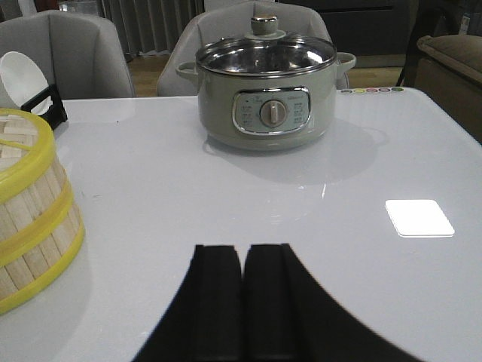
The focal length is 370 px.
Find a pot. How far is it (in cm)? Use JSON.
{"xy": [266, 90], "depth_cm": 53.7}
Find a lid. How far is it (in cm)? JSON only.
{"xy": [266, 41], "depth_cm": 60.0}
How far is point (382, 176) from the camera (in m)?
0.549
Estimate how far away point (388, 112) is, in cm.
73.1
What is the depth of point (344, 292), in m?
0.373
